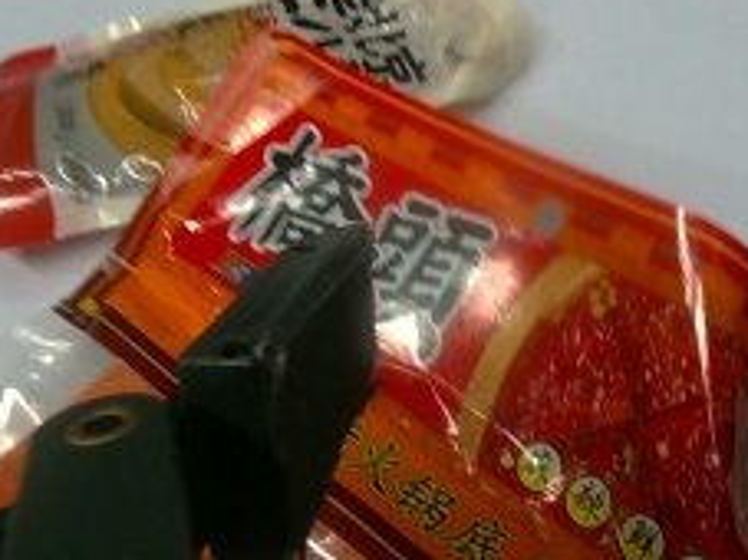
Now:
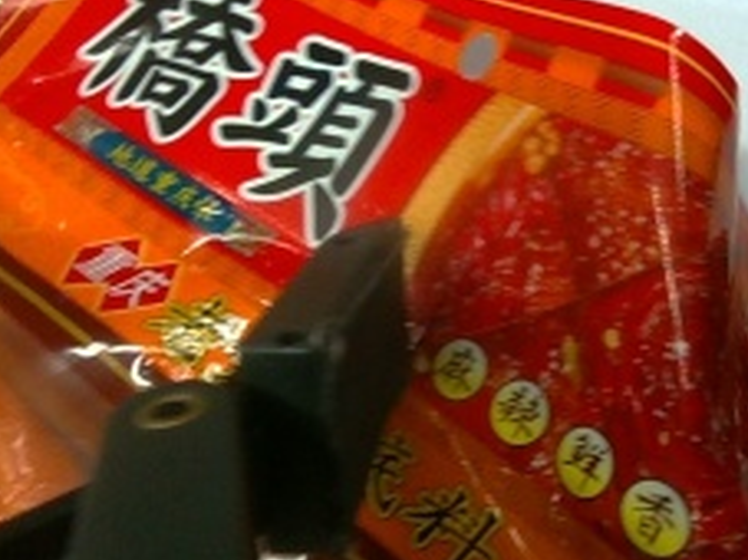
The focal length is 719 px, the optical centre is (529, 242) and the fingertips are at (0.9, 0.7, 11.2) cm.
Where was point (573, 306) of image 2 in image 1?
[631, 423]
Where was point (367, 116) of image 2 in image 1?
[457, 261]
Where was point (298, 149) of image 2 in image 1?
[403, 287]
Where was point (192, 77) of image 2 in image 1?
[316, 226]
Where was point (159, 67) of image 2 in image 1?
[290, 217]
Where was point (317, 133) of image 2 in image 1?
[418, 273]
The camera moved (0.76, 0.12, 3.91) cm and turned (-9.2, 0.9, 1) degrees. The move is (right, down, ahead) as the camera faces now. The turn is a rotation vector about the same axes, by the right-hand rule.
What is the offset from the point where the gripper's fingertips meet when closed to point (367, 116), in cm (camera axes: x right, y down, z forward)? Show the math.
Same point in image 1: (457, 261)
Lens distortion: small
Without the rotation = (457, 261) rotated by (9.2, -0.9, -1) degrees = (444, 146)
Parallax in x = 444 − 367 = 77 px
Pixels from centre = 444 − 529 = -85 px
Depth = (focal length × move right − pixels from centre × move ahead) / parallax = (719 × 0.76 − (-85) × 3.91) / 77 = (546.44 − (-332.35)) / 77 = 878.79 / 77 = 11.4 cm
Right of the camera = (x − centre x) × depth / focal length = (367 − 529) × 11.4 / 719 = -2.6 cm
Down from the camera = (y − centre y) × depth / focal length = (116 − 242) × 11.4 / 719 = -2.0 cm
Offset = (right, down, depth) − fingertips = (-2.6, -2.0, 11.4) − (0.9, 0.7, 11.2) = (-3.5, -2.7, 0.2) cm
Between the fingers? no
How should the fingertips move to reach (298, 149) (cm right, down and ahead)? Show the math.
Same point in image 1: (403, 287)
Lens distortion: small
Without the rotation = (403, 287) rotated by (9.2, -0.9, -1) degrees = (391, 174)
Parallax in x = 391 − 298 = 93 px
Pixels from centre = 391 − 529 = -138 px
Depth = (focal length × move right − pixels from centre × move ahead) / parallax = (719 × 0.76 − (-138) × 3.91) / 93 = (546.44 − (-539.58)) / 93 = 1086.02 / 93 = 11.7 cm
Right of the camera = (x − centre x) × depth / focal length = (298 − 529) × 11.7 / 719 = -3.8 cm
Down from the camera = (y − centre y) × depth / focal length = (149 − 242) × 11.7 / 719 = -1.5 cm
Offset = (right, down, depth) − fingertips = (-3.8, -1.5, 11.7) − (0.9, 0.7, 11.2) = (-4.7, -2.2, 0.5) cm
Between the fingers? no
